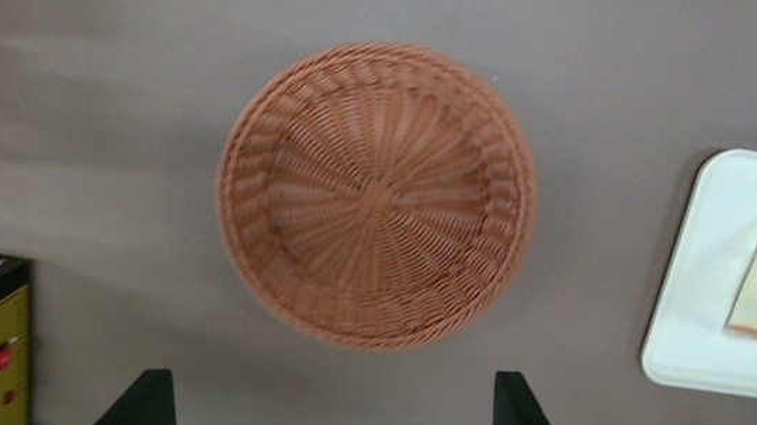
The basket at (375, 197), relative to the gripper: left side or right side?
Right.
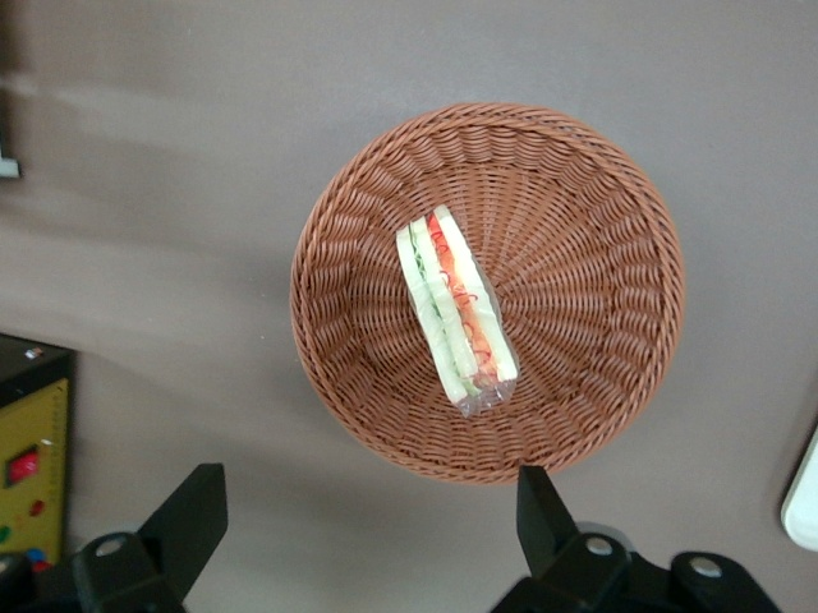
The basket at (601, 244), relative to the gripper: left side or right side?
Right.
